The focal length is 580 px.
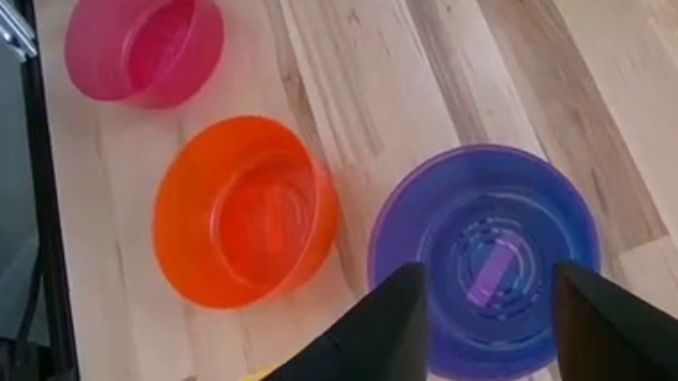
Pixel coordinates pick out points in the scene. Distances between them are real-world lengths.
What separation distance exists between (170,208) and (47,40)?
0.262 meters

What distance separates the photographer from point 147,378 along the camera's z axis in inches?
16.65

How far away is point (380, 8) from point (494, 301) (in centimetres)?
21.7

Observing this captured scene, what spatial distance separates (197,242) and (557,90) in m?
0.253

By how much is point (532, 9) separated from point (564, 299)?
12.08 inches

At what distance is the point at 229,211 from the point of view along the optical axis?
0.421 m

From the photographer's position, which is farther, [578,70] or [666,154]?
[578,70]

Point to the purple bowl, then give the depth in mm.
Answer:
(482, 265), 324 mm

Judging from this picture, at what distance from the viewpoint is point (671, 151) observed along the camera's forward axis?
0.969 feet

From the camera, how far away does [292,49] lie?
432 millimetres

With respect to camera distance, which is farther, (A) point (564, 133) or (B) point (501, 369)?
(A) point (564, 133)

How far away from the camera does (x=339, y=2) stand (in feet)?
1.387

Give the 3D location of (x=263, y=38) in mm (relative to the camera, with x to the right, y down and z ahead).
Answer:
(-54, -113, 447)

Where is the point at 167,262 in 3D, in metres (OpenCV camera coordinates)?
(-0.103, 0.044, 0.380)

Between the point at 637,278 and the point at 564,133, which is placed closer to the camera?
the point at 637,278

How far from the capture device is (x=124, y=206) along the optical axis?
1.543ft

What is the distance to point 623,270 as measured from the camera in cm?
29.5

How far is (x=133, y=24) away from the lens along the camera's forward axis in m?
0.503
